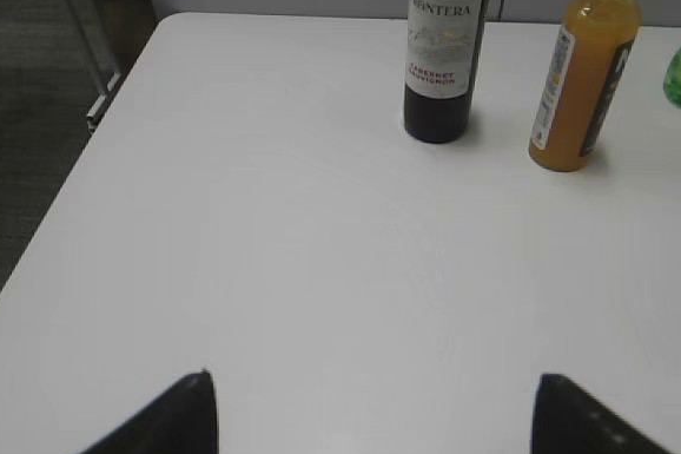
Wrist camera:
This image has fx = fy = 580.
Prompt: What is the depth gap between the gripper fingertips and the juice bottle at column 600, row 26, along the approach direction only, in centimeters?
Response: Roughly 31.1 cm.

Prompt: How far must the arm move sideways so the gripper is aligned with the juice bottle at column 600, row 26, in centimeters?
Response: 15.0 cm right.

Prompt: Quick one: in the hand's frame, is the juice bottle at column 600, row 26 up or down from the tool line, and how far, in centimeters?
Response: 8.4 cm up.

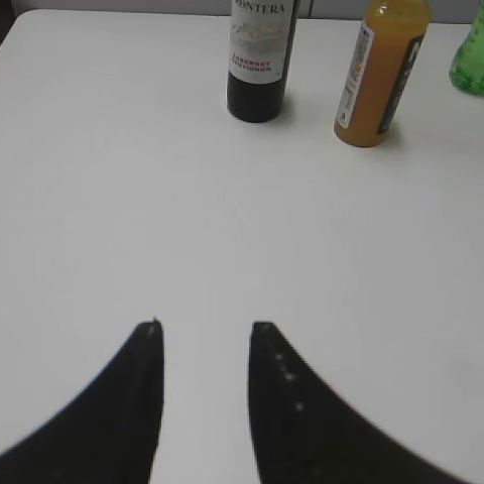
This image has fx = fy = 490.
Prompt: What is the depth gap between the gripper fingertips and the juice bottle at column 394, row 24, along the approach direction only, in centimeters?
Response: Roughly 31.2 cm.

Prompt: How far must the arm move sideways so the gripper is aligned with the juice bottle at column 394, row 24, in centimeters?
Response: 14.7 cm right.

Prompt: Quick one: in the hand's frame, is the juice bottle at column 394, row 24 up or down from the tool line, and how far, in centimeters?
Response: 8.4 cm up.

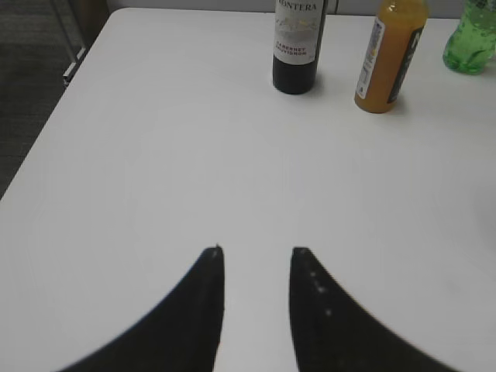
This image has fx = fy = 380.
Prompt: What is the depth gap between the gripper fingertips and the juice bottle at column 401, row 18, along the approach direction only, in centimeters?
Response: Roughly 31.2 cm.

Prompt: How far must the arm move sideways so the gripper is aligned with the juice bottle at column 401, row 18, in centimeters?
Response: 14.7 cm right.

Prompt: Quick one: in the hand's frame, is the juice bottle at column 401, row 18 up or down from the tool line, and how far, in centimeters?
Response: 8.4 cm up.

